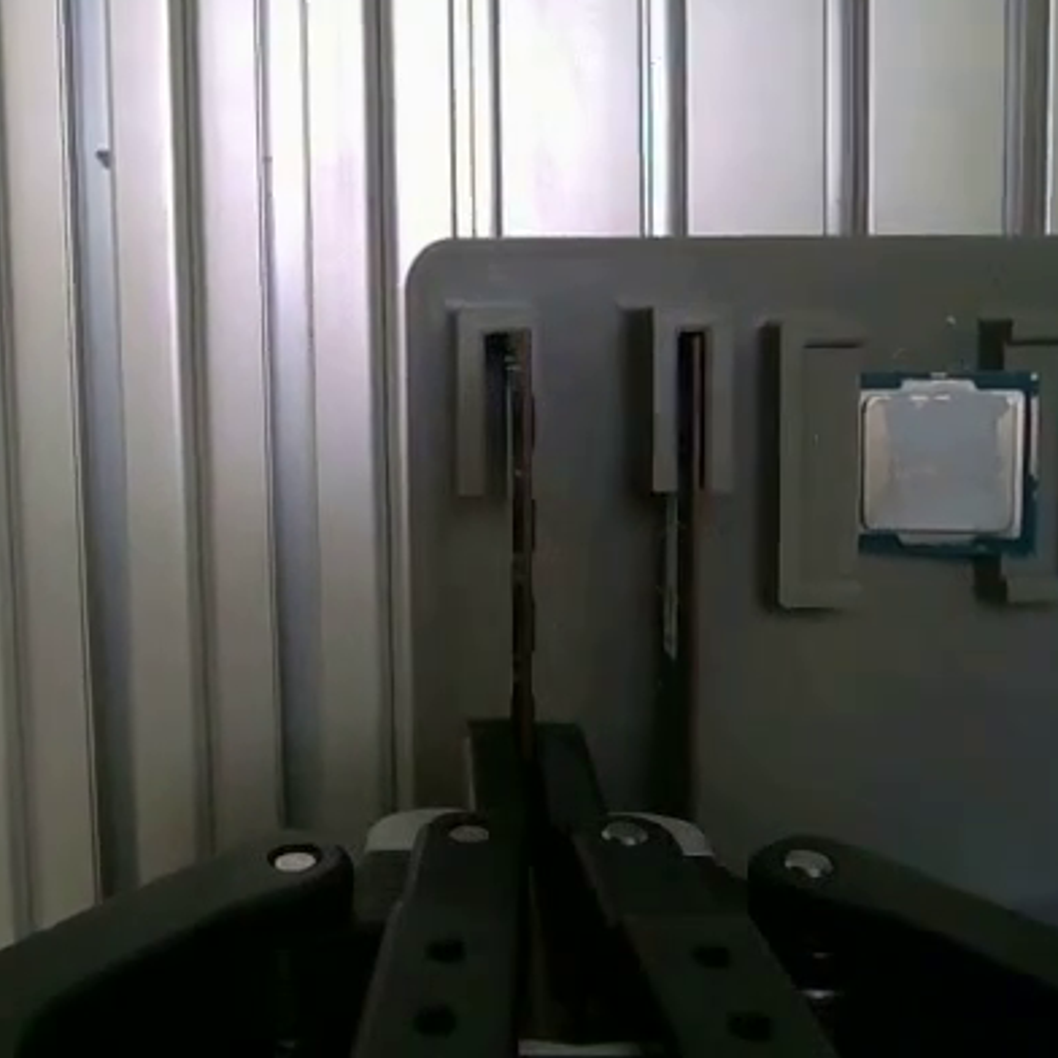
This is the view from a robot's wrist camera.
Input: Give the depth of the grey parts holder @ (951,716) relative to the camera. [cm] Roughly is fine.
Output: 22 cm.
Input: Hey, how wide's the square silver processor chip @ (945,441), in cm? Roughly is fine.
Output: 3 cm.
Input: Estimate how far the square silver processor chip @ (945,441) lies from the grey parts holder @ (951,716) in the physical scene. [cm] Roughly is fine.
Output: 6 cm.
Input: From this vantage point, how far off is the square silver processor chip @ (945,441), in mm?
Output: 211 mm.
